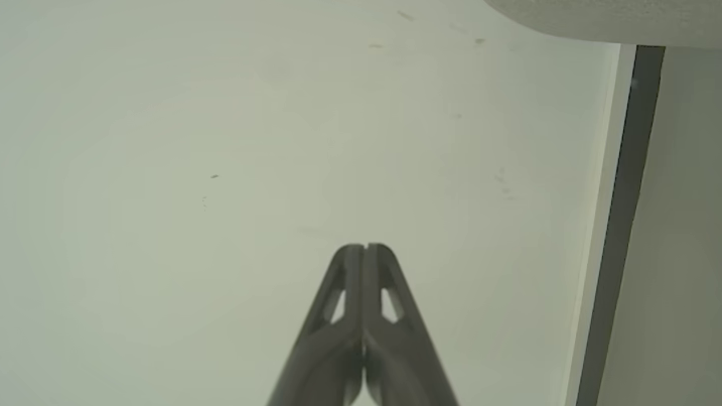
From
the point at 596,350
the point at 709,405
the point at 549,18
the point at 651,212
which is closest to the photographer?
the point at 549,18

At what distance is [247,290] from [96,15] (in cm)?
37.8

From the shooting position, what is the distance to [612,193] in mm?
663

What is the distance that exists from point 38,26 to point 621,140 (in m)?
0.708

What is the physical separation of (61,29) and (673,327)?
83.8 centimetres

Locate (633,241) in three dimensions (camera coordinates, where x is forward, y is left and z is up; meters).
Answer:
(0.707, -0.408, -0.056)

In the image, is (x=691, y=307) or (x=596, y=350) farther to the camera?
(x=596, y=350)

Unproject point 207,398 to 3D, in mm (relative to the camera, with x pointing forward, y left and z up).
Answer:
(761, 242, -309)

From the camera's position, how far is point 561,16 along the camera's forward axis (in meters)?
0.351

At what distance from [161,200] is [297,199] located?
173 millimetres

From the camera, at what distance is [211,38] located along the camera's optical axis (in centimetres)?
57.8

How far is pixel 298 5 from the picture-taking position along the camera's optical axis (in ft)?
1.875

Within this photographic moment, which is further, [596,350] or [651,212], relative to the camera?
[596,350]

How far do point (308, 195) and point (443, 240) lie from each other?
19.8cm

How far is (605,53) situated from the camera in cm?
60.7

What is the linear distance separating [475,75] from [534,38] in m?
0.080

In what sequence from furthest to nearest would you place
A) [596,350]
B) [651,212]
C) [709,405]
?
[596,350] → [651,212] → [709,405]

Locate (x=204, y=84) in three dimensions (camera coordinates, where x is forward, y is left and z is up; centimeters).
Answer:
(59.5, 18.1, 13.8)

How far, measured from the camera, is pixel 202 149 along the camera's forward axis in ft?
2.046

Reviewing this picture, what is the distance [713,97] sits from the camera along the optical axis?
55.4cm

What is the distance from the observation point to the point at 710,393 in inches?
22.19

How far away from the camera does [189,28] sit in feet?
1.881

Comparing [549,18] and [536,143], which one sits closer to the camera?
[549,18]
